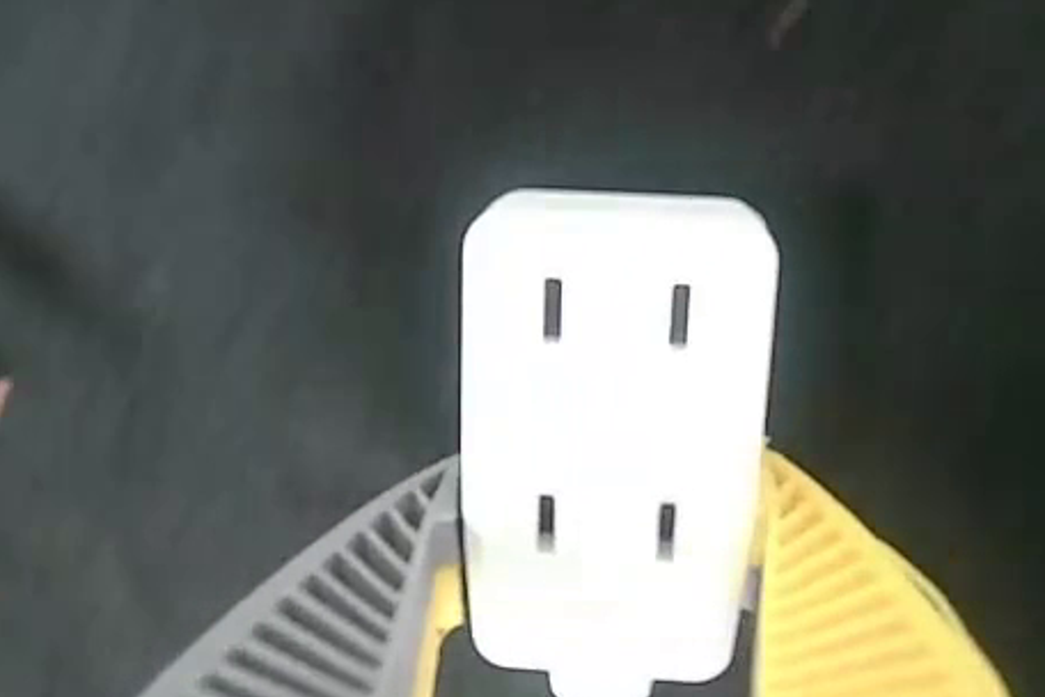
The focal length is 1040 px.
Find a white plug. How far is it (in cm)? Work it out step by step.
Position in the image: (615, 310)
Edges: (461, 447), (758, 455)
Span in pixels = sqrt((758 - 461)^2 + (455 - 447)^2) = 297 px
True span ≈ 3.1 cm
Depth = focal length * true span / span in pixels = 1040 * 3.1 / 297 = 10.9 cm
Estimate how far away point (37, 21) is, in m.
0.12
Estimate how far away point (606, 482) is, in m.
0.11
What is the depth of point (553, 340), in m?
0.10
